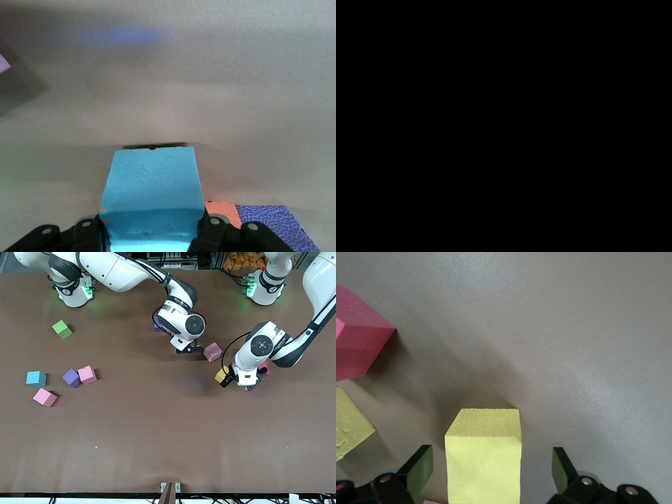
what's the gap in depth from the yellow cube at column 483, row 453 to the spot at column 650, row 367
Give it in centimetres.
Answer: Roughly 5.1 centimeters.
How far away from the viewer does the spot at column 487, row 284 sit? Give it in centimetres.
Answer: Close to 18.3 centimeters.
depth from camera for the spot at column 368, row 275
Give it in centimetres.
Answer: It's roughly 18.4 centimeters from the lens.
